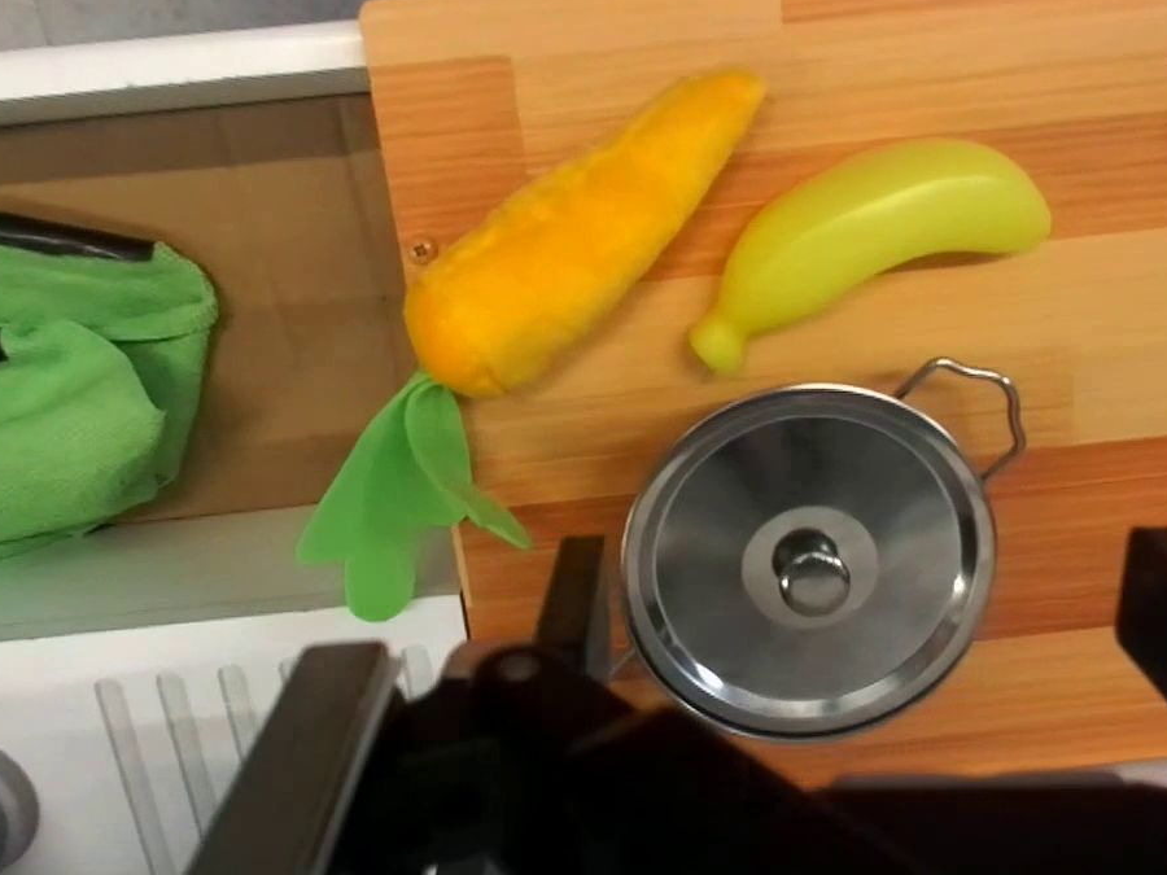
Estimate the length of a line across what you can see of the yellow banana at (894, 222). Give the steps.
Actual size: about 8.3 cm
Endpoints: (714, 297), (1022, 170)
Size in pixels = sqrt((1022 - 714)^2 + (297 - 170)^2) = 333 px
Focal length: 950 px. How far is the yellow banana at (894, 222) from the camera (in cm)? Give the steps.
Distance from the camera = focal length * actual size / size in pixels = 950 * 8.3 / 333 = 23.7 cm
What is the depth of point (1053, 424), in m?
0.278
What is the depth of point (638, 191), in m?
0.231
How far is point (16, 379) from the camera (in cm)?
31.4
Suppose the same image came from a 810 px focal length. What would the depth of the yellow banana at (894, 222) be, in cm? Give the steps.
Distance from the camera = focal length * actual size / size in pixels = 810 * 8.3 / 333 = 20.2 cm
